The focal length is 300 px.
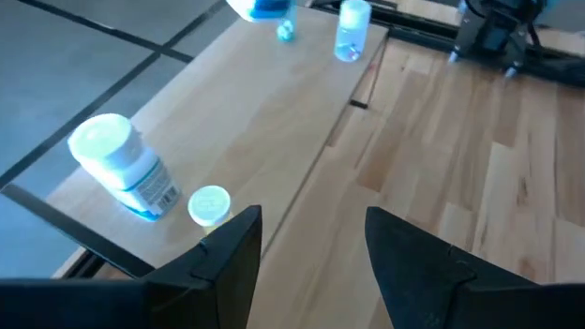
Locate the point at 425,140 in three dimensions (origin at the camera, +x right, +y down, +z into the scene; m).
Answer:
(0.211, -0.039, 0.483)

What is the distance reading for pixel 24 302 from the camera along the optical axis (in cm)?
3.4

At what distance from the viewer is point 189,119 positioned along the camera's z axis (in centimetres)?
31.4

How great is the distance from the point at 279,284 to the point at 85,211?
0.218 m

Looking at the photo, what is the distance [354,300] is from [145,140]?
28.8cm

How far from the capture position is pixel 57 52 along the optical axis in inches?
77.78

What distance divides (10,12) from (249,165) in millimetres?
3047

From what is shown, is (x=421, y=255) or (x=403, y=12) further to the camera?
(x=403, y=12)

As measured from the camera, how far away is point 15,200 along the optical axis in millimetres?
222

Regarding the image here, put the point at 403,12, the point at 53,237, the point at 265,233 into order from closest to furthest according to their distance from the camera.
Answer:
the point at 265,233
the point at 403,12
the point at 53,237

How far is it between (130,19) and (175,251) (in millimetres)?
2487

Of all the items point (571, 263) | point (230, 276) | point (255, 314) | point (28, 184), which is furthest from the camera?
point (28, 184)

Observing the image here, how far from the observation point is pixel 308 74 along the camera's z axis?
349mm

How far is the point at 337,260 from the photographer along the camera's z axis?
1.234 feet

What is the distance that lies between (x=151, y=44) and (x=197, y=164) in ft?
6.822

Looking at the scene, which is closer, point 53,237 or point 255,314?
point 255,314

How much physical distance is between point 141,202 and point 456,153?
0.442 meters

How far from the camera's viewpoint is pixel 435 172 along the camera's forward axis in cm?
44.8

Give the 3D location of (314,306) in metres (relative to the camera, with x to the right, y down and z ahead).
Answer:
(0.025, 0.163, 0.346)

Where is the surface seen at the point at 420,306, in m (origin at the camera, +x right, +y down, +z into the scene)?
(0.030, 0.034, 0.071)

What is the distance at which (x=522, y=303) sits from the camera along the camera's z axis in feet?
0.145

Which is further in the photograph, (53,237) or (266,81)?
(53,237)

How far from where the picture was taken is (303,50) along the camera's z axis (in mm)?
374
